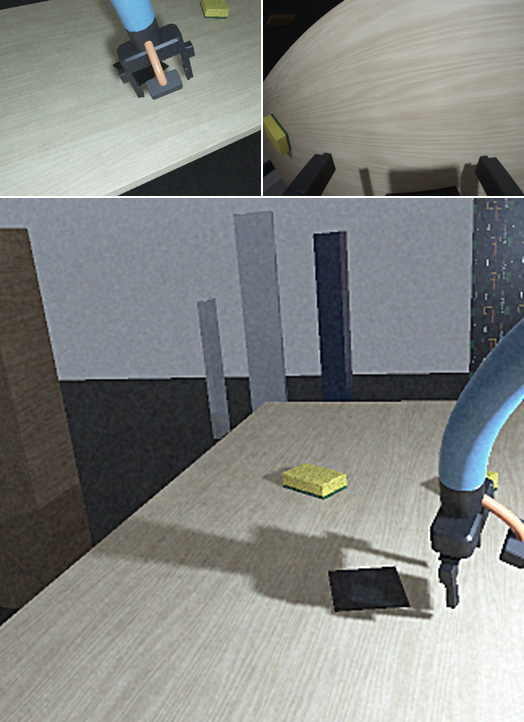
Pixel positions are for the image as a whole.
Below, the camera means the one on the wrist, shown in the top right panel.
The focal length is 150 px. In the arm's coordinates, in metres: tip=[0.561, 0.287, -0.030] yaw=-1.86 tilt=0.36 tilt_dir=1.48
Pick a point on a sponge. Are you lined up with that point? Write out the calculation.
Sponge: pixel (276, 134)
Going straight down, the gripper lands at: (425, 131)
Error right in the picture ≈ -0.323 m
Error up in the picture ≈ -0.088 m
Picture right, in the arm's axes = (cos(yaw), sin(yaw)) = (cos(-1.86), sin(-1.86)) = (-0.285, -0.958)
Picture up, in the arm's axes = (-sin(yaw), cos(yaw)) = (0.958, -0.285)
Move = error right × picture right + error up × picture up = -0.323 × (-0.285, -0.958) + (-0.088) × (0.958, -0.285) = (0.008, 0.335) m
New position = tip + move = (0.561, 0.287) + (0.008, 0.335) = (0.569, 0.622) m
Length of the move = √(0.008² + 0.335²) = 0.335 m
Lined up (within 0.02 m)? 0.335 ≥ 0.02, so no
